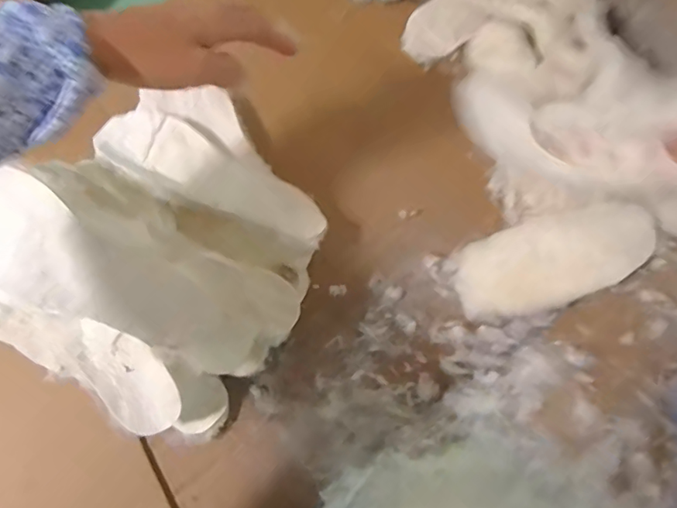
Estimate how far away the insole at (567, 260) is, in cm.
50.9
